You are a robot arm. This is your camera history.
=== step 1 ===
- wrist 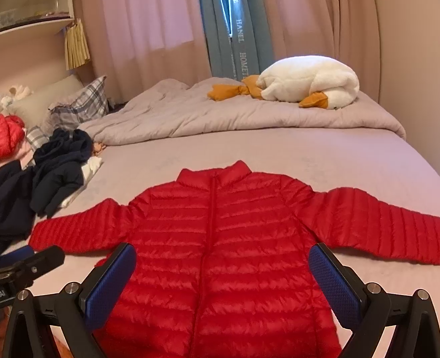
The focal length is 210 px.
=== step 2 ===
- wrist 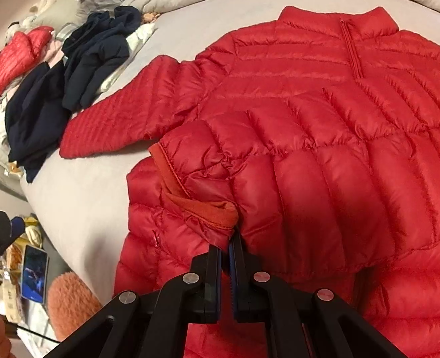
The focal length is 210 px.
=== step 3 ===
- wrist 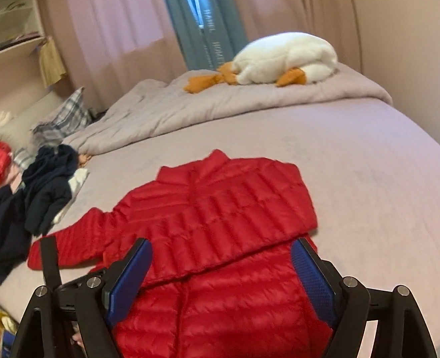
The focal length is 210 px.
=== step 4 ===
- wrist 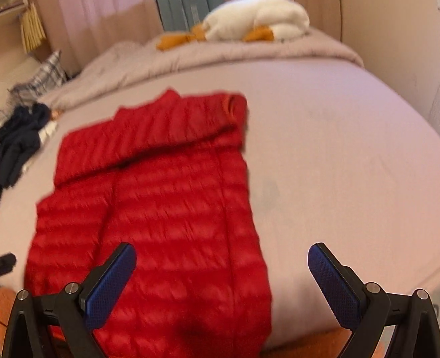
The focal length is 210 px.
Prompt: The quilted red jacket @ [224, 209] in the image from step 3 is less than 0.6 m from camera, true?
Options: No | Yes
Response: Yes

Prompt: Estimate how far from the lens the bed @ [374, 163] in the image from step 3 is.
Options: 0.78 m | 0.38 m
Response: 0.38 m

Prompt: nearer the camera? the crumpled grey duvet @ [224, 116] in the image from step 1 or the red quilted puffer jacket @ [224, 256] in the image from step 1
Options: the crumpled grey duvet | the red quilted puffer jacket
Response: the red quilted puffer jacket

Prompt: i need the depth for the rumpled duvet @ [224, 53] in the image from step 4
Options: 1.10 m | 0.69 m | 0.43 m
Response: 0.69 m

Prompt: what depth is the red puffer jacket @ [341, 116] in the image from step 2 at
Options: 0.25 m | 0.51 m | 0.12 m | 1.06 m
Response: 0.12 m

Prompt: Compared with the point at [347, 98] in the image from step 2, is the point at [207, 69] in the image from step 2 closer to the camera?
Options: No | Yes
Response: No

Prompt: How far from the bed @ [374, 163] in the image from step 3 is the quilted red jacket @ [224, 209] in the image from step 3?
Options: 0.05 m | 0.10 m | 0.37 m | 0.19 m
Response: 0.37 m

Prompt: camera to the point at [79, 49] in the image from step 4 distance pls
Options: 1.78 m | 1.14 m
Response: 1.14 m

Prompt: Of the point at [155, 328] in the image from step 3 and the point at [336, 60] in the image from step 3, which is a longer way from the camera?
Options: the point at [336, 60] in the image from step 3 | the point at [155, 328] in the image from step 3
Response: the point at [336, 60] in the image from step 3

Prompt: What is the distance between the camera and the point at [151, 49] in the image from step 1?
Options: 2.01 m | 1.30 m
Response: 1.30 m

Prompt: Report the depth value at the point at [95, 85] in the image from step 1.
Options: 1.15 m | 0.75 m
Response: 1.15 m

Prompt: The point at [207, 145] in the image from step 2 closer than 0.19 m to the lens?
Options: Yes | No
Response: Yes

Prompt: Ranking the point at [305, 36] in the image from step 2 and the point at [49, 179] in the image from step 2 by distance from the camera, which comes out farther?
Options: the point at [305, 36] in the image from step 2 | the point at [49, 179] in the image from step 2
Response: the point at [49, 179] in the image from step 2

